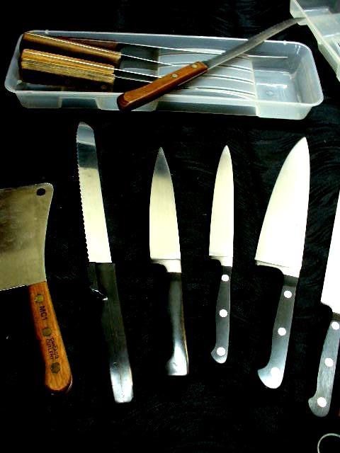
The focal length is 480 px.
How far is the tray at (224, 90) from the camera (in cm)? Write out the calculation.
Edge pixels: (8, 68), (320, 80)
Actual span across the line of sight ≈ 41.5 cm
Span in pixels = √((320 - 8)² + (80 - 68)²) = 312 px
Depth = focal length × actual span / span in pixels = 480 × 41.5 / 312 = 63.8 cm
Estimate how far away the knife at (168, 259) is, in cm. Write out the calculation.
Edge pixels: (158, 153), (174, 376)
Actual span across the line of sight ≈ 23.3 cm
Span in pixels = √((174 - 158)² + (376 - 153)²) = 224 px
Depth = focal length × actual span / span in pixels = 480 × 23.3 / 224 = 49.9 cm
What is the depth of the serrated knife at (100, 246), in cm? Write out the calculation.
Edge pixels: (79, 123), (122, 402)
Actual span across the line of sight ≈ 29.4 cm
Span in pixels = √((122 - 79)² + (402 - 123)²) = 282 px
Depth = focal length × actual span / span in pixels = 480 × 29.4 / 282 = 50.0 cm
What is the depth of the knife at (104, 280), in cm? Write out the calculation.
Edge pixels: (79, 123), (122, 402)
Actual span across the line of sight ≈ 29.4 cm
Span in pixels = √((122 - 79)² + (402 - 123)²) = 282 px
Depth = focal length × actual span / span in pixels = 480 × 29.4 / 282 = 50.0 cm
